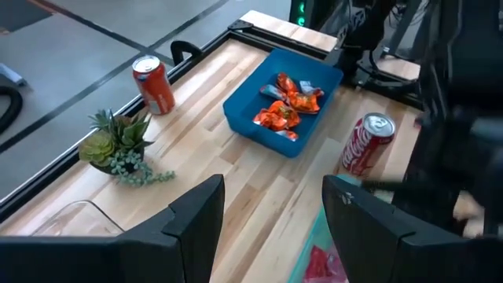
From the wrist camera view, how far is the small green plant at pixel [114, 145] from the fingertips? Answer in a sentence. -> The gap between the jaw tips and the small green plant at pixel [114, 145] is about 43 centimetres.
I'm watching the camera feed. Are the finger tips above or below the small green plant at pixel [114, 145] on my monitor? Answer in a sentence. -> In the image, the finger tips are below the small green plant at pixel [114, 145].
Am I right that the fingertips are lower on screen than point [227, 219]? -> No.
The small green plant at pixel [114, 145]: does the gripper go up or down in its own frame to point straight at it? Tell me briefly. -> Go down.
